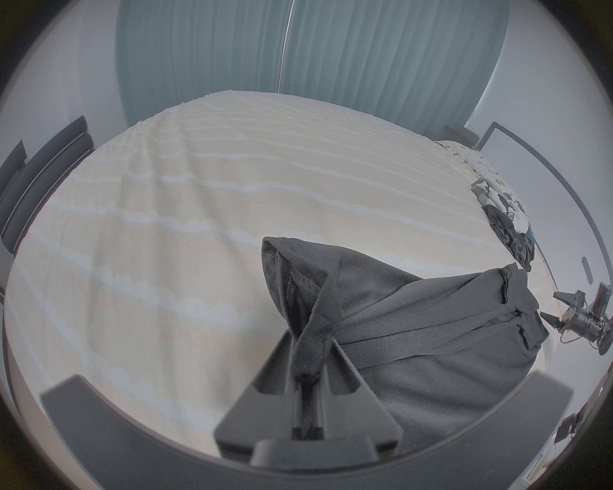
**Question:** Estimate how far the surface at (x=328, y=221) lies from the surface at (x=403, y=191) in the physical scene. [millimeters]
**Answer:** The distance is about 196 mm.

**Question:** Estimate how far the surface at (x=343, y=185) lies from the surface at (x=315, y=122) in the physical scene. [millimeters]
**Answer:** The distance is about 343 mm.

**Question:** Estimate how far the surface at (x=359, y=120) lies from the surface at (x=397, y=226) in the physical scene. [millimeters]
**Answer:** The distance is about 669 mm.

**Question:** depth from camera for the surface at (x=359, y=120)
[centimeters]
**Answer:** Depth: 60.7 cm.

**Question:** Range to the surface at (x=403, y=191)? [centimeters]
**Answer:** Approximately 27.6 cm.

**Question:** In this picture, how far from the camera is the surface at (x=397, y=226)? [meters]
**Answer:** Depth: 0.209 m.

